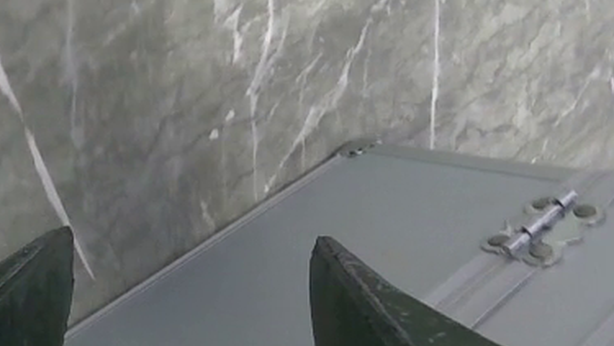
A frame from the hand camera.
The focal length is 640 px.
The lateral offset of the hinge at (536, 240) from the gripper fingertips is 10.3 cm right.
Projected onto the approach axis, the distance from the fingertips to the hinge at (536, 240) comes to 2.7 cm.
